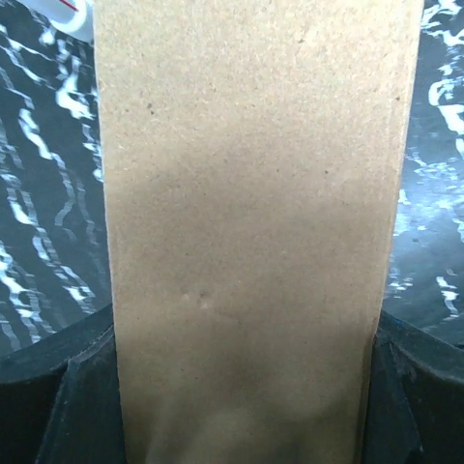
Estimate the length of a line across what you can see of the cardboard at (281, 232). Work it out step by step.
True span ≈ 5.5 cm
Endpoints: (108, 232), (391, 232)
Apparent span = 391 − 108 = 283 px
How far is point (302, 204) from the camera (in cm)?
7.9
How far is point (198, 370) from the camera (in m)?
0.089
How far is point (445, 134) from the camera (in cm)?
38.1
